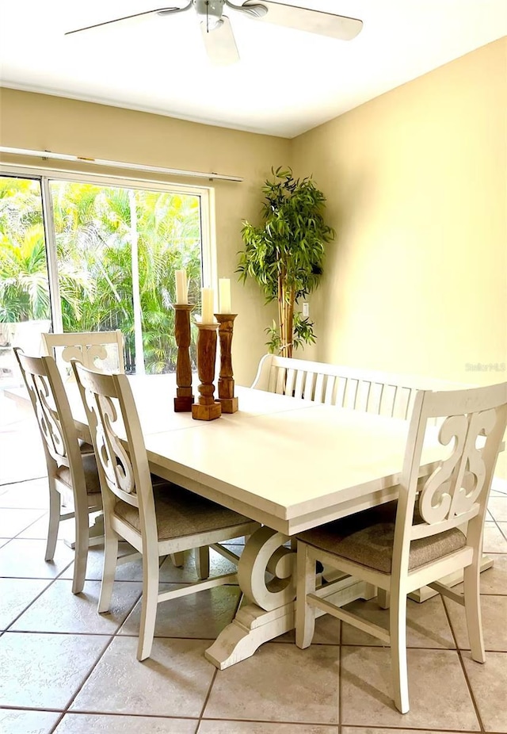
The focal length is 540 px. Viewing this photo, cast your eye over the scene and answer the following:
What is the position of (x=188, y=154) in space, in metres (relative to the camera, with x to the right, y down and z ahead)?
(-0.48, -1.56, 3.97)

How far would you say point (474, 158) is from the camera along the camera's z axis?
304 centimetres

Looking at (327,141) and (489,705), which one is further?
(327,141)

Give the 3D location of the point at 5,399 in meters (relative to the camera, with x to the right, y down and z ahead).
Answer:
(-1.66, 0.22, 3.60)

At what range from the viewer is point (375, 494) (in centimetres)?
148

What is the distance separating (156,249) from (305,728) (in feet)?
10.8

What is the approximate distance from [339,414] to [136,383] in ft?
4.14

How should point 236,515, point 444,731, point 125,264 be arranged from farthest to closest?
1. point 125,264
2. point 236,515
3. point 444,731

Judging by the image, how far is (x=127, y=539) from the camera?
1843mm

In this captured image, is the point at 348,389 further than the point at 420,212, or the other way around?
the point at 420,212

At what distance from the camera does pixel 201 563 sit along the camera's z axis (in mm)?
2205

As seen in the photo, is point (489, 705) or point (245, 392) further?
point (245, 392)

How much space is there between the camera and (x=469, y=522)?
5.55 feet

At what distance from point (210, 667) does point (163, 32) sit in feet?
9.25

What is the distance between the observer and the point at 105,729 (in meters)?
1.46

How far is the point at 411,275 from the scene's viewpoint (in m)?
3.48

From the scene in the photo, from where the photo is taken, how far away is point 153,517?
1668 millimetres

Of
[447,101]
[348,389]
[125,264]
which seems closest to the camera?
[348,389]

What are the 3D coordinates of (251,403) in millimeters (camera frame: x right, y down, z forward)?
(-9, 169, 2471)

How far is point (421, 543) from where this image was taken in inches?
62.2

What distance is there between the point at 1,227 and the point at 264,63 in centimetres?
191

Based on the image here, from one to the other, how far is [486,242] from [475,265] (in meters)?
0.14

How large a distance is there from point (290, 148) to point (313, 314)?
1393mm
